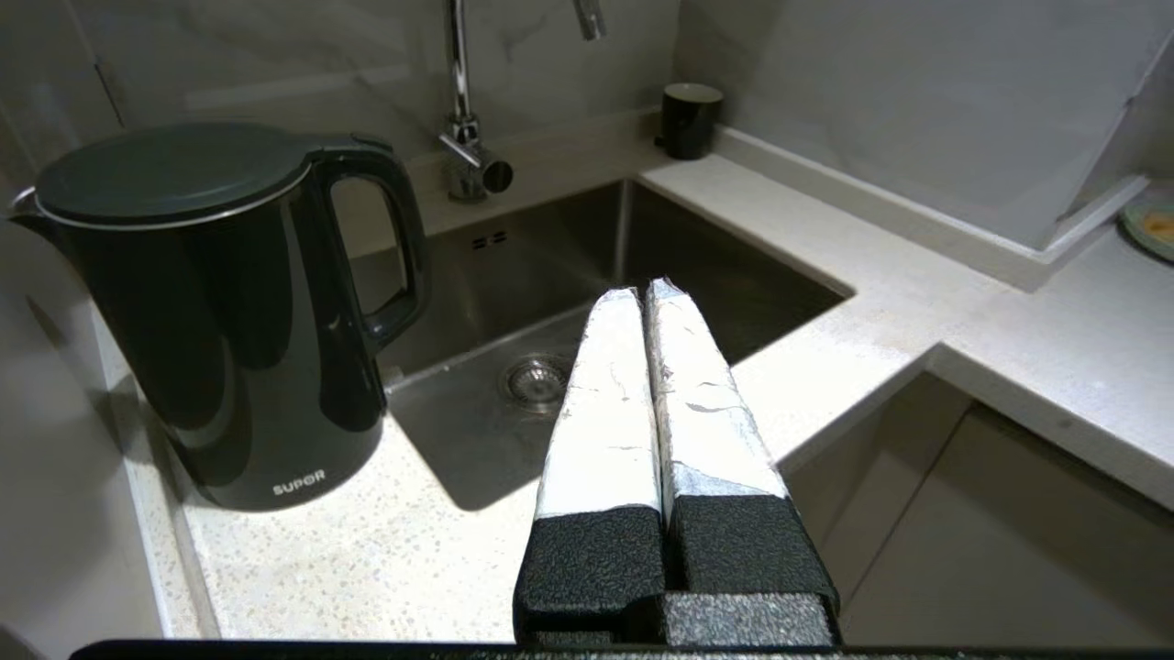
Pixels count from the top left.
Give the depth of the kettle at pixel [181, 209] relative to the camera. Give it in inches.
11.3 in.
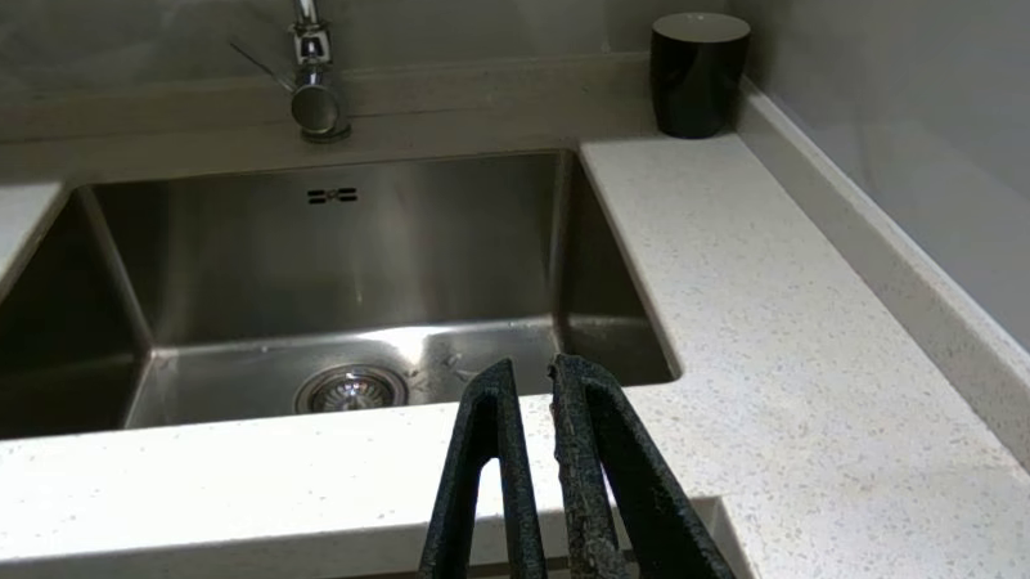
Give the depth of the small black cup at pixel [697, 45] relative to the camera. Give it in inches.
27.7 in.
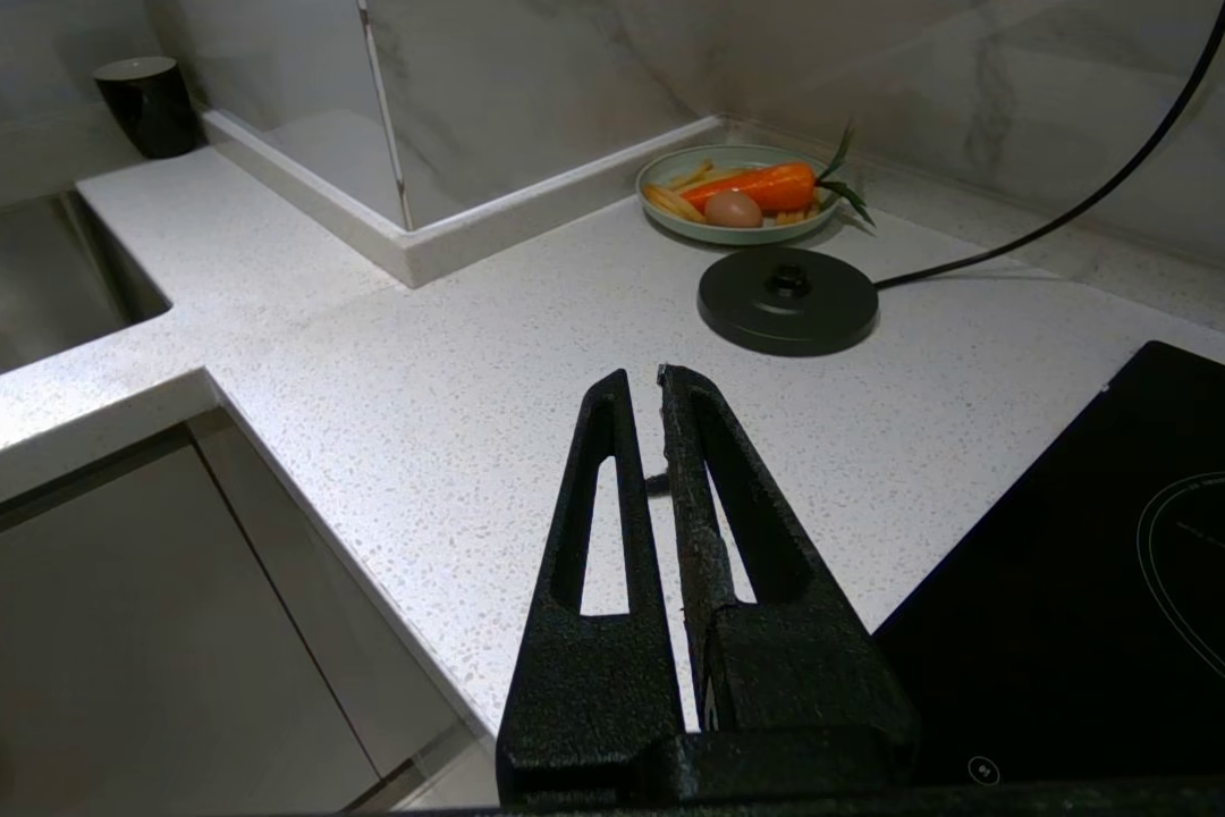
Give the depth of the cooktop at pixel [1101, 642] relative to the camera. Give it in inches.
13.3 in.
